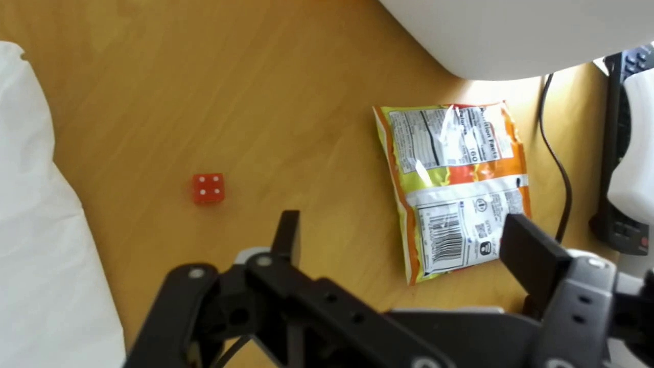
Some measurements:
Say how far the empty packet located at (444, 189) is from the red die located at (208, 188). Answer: 6.0 inches
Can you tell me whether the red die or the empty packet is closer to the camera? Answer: the red die
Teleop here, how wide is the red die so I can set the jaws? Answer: 0.7 inches
